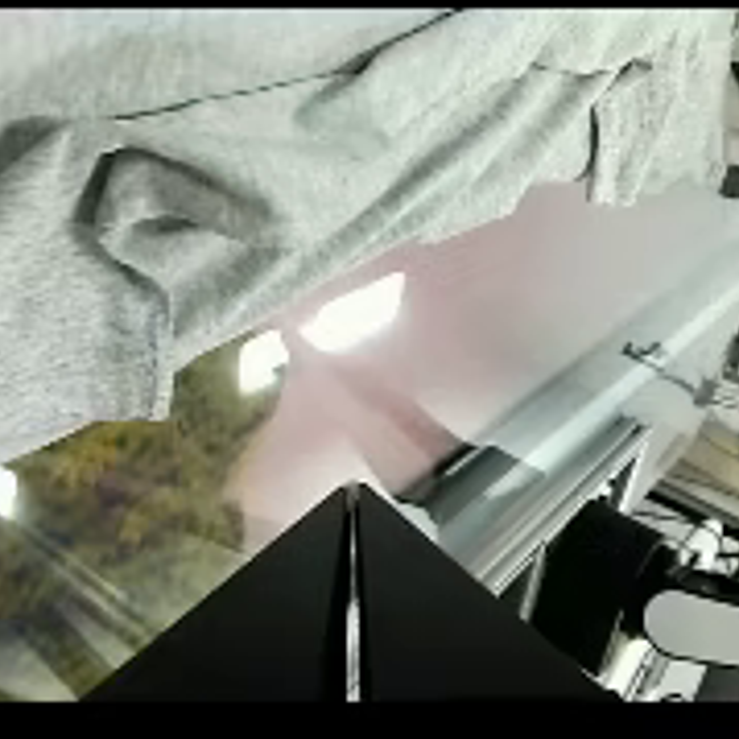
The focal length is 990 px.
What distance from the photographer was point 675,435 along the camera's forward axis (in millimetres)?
1193

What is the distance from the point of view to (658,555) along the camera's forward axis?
2.721 ft

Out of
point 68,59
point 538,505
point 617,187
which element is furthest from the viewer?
point 538,505

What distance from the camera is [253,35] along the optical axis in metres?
0.299

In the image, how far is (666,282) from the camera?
865mm

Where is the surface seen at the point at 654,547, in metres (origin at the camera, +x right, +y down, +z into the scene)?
(0.236, 0.148, 0.827)

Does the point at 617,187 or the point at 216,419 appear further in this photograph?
the point at 617,187

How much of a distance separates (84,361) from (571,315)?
18.03 inches

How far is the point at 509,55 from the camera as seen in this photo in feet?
1.352

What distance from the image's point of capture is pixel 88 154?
255 millimetres

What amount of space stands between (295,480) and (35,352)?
0.192 m

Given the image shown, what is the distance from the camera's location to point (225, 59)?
0.961 ft

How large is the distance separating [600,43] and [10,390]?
1.068 feet

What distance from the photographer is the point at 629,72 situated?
526 millimetres

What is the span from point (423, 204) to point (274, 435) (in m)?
0.115

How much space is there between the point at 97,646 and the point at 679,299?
696 mm

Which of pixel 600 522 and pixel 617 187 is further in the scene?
pixel 600 522

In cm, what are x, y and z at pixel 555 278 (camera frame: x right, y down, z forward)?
(11.6, -5.7, 62.0)

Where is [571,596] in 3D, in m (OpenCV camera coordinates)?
(0.171, 0.192, 0.841)

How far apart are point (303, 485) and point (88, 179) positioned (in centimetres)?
22.3

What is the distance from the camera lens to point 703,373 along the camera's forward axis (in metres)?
1.181

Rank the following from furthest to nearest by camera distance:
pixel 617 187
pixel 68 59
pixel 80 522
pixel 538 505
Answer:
pixel 538 505, pixel 617 187, pixel 80 522, pixel 68 59

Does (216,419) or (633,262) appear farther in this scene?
(633,262)
